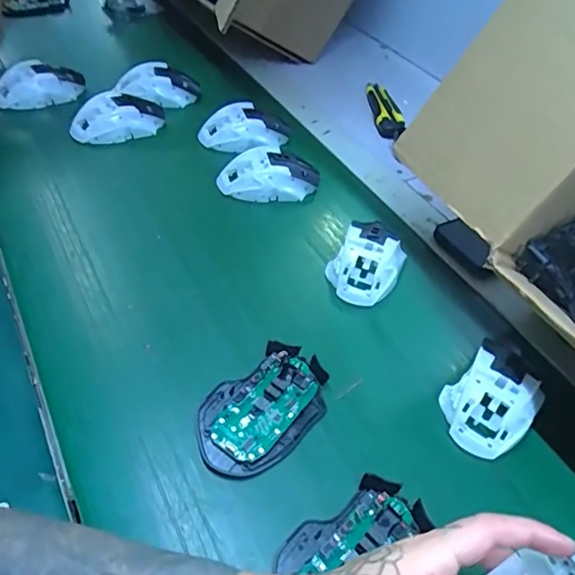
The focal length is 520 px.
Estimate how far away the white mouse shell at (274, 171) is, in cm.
59.9
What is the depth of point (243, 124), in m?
0.651
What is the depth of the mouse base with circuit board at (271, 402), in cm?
40.0
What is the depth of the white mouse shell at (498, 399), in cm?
41.8
